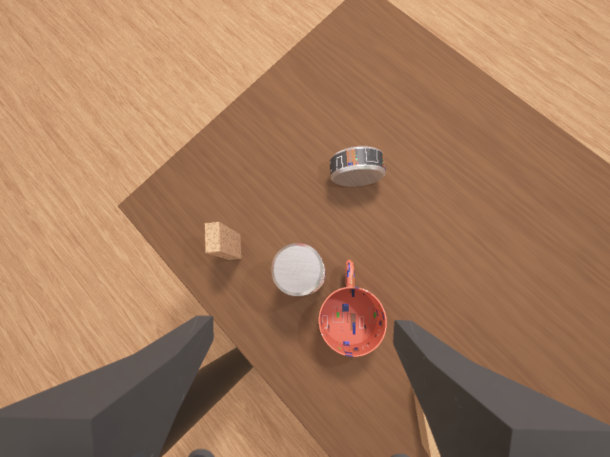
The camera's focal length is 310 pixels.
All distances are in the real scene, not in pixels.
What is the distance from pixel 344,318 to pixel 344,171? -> 22 cm
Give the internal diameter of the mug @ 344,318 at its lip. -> 8 cm
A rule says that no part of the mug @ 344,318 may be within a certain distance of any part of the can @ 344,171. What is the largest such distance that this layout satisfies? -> 13 cm
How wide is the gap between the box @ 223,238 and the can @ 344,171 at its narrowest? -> 17 cm
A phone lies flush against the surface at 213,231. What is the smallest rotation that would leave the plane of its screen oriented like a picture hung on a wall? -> 90 deg
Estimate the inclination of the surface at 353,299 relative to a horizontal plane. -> 0 deg
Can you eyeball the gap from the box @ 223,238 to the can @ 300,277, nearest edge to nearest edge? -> 8 cm
